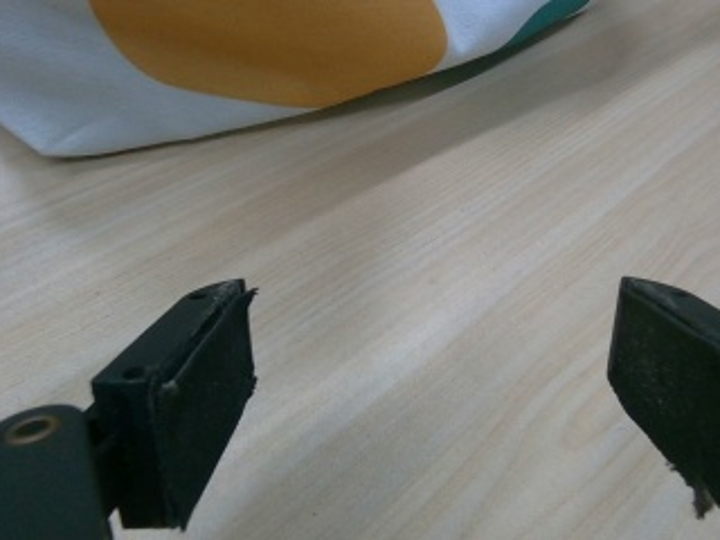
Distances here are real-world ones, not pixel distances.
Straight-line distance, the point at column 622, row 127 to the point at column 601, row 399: 143 millimeters.
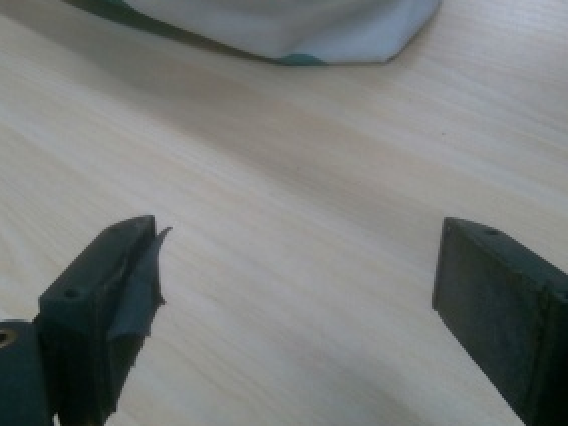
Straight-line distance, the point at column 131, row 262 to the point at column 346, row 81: 157 millimeters.
